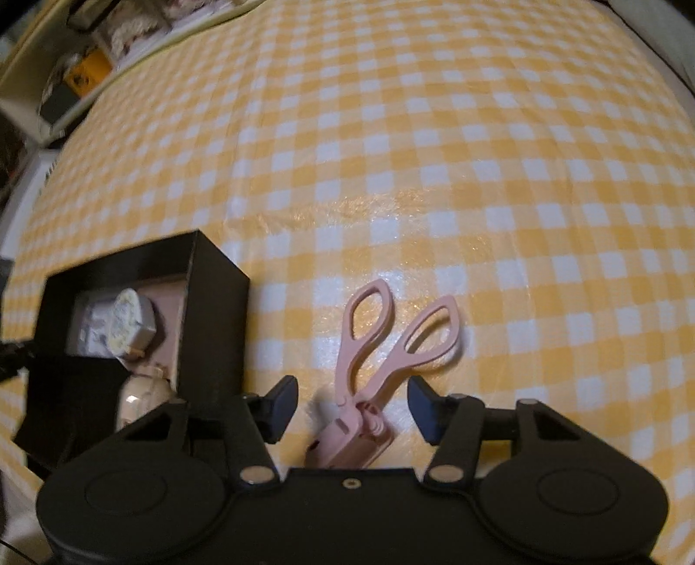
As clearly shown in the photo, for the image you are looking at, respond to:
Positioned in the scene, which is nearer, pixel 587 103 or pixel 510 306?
pixel 510 306

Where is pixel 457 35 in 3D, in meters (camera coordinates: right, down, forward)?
(0.109, -0.284, 0.245)

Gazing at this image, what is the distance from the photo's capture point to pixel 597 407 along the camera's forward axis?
0.141 meters

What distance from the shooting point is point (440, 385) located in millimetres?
171

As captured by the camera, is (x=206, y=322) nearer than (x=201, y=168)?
Yes

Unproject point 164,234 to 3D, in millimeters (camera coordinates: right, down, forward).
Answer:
(-173, -61, 252)

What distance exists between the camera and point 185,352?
142 millimetres

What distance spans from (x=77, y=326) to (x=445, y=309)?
0.321 metres

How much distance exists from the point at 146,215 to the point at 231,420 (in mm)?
278

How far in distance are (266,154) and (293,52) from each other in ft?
0.543

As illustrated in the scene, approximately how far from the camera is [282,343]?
0.200 meters

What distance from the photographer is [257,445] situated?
6.7cm

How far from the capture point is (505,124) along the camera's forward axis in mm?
208

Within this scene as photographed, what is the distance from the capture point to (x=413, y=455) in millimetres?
160

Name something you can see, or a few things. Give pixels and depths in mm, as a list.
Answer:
- pink eyelash curler (349,358): 179 mm
- box (213,313): 172 mm

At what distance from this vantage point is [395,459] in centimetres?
16.2

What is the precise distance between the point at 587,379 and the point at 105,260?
328 millimetres

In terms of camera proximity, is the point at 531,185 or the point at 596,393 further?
the point at 531,185
